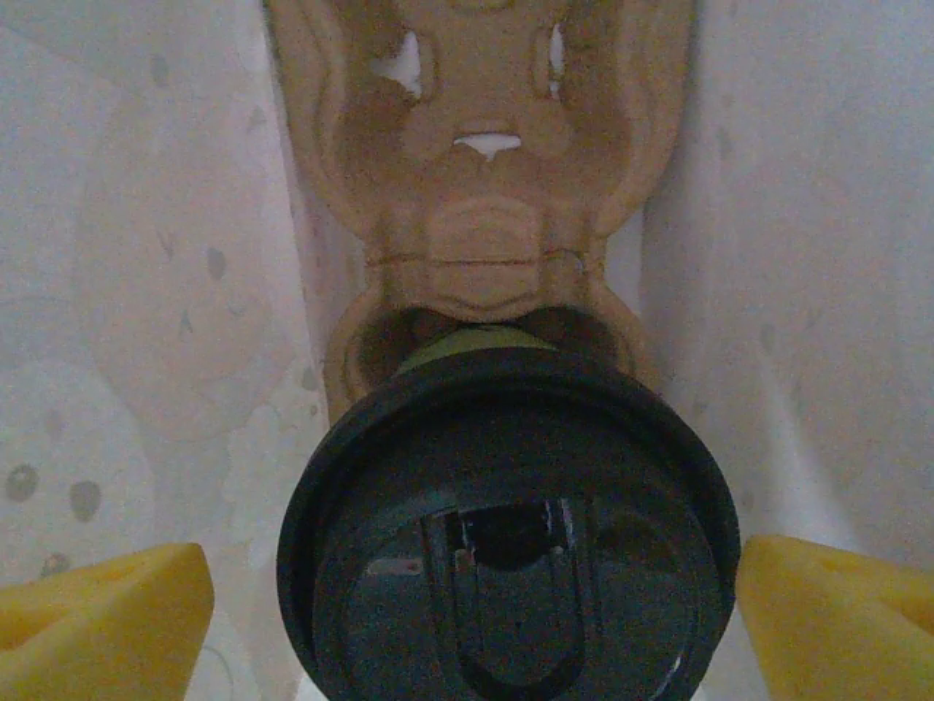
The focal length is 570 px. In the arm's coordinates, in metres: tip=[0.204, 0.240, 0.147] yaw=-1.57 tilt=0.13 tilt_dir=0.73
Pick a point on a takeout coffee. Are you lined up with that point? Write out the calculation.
Takeout coffee: pixel (508, 533)
Going straight down, the gripper lands at: (475, 567)
Offset right in the image ≈ 0.005 m
Offset up in the image ≈ 0.008 m
Image right, in the arm's axes = (cos(yaw), sin(yaw)) = (cos(-1.57), sin(-1.57)) = (0.001, -1.000)
Image up, in the arm's axes = (-sin(yaw), cos(yaw)) = (1.000, 0.001)
Move = offset right · image right + offset up · image up = 0.005 · (0.001, -1.000) + 0.008 · (1.000, 0.001) = (0.008, -0.005) m
Goal = tip + move = (0.204, 0.240) + (0.008, -0.005) = (0.212, 0.235) m
Distance to move = √(0.008² + (-0.005)²) = 0.009 m
Lined up (within 0.02 m)? 0.009 < 0.02, so yes
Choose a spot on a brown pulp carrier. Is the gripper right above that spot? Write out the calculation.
Brown pulp carrier: pixel (489, 218)
Going straight down, the gripper lands at: (475, 567)
Offset right in the image ≈ -0.002 m
Offset up in the image ≈ 0.045 m
Image right, in the arm's axes = (cos(yaw), sin(yaw)) = (cos(-1.57), sin(-1.57)) = (0.001, -1.000)
Image up, in the arm's axes = (-sin(yaw), cos(yaw)) = (1.000, 0.001)
Move = offset right · image right + offset up · image up = -0.002 · (0.001, -1.000) + 0.045 · (1.000, 0.001) = (0.045, 0.002) m
Goal = tip + move = (0.204, 0.240) + (0.045, 0.002) = (0.249, 0.242) m
Distance to move = √(0.045² + 0.002²) = 0.045 m
Lined up (within 0.02 m)? 0.045 ≥ 0.02, so no
